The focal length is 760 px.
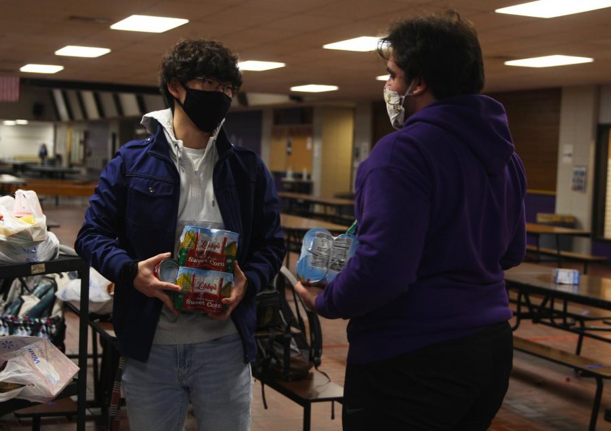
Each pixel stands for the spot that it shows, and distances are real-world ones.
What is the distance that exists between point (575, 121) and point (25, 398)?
37.7 feet

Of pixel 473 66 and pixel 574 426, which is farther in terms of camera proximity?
pixel 574 426

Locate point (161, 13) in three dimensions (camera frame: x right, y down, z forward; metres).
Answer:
(-1.52, -2.13, 8.03)

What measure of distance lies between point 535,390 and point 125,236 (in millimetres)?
3814

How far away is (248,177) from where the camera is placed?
212 cm

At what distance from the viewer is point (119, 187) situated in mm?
2002

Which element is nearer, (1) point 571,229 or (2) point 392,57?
(2) point 392,57

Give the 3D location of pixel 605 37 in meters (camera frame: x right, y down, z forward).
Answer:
(3.18, -1.89, 8.07)

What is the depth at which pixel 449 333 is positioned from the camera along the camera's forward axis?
1.59 meters

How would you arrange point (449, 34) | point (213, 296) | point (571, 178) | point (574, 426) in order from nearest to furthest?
point (449, 34), point (213, 296), point (574, 426), point (571, 178)

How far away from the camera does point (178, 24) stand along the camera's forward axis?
28.3ft

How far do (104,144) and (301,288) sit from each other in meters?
33.0

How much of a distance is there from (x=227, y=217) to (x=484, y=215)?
2.31 feet

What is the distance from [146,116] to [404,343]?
38.7 inches

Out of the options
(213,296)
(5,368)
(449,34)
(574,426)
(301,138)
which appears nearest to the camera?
(449,34)

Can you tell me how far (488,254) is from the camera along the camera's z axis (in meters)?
1.68

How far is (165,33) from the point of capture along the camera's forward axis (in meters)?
9.26

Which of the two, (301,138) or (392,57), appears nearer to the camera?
(392,57)

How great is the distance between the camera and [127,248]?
206cm

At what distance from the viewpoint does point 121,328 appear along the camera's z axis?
2.00m

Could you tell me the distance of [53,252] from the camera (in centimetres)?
286

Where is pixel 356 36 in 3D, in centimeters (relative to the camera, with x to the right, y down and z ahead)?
(59, -207, 877)

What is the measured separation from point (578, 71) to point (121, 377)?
1008 centimetres
